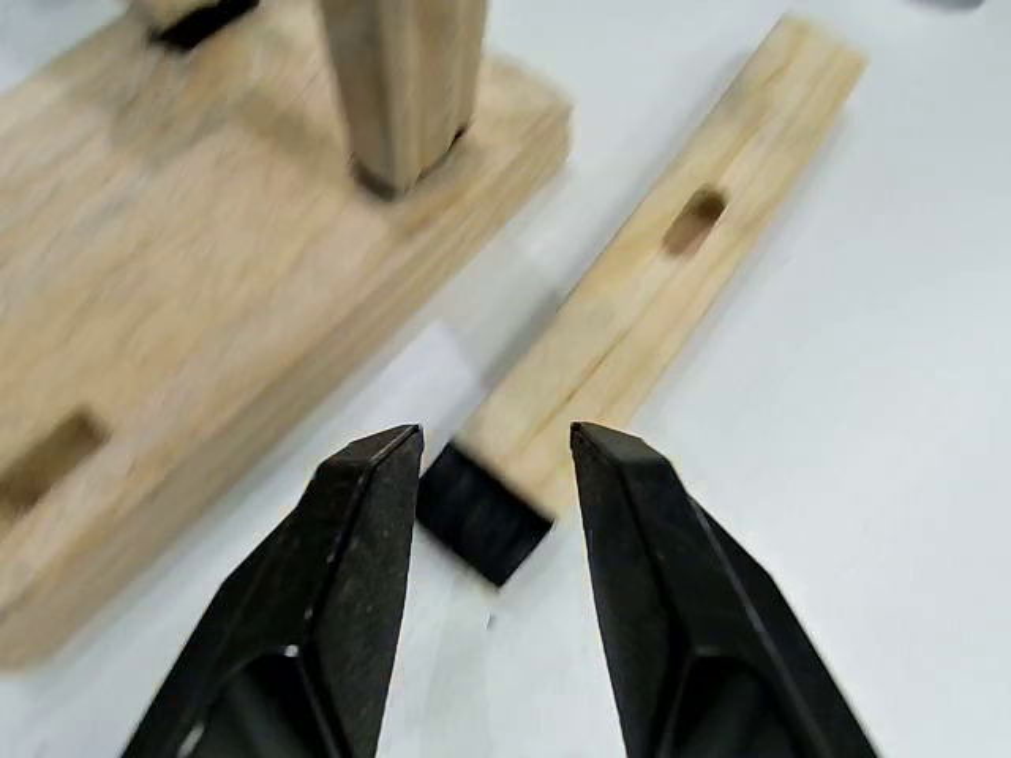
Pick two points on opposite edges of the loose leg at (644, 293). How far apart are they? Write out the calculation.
Physical span: about 3.6 cm
Opposite edges: (599, 258), (692, 330)
Apparent span = sqrt((692 - 599)^2 + (330 - 258)^2) = 118 px
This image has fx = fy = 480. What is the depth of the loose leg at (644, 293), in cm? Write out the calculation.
Depth = focal length * physical span / apparent span = 480 * 3.6 / 118 = 14.6 cm
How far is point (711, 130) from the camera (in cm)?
16.8
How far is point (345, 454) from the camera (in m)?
0.078
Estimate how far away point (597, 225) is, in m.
0.175
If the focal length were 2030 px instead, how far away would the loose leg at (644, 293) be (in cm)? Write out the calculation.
Depth = focal length * physical span / apparent span = 2030 * 3.6 / 118 = 61.9 cm
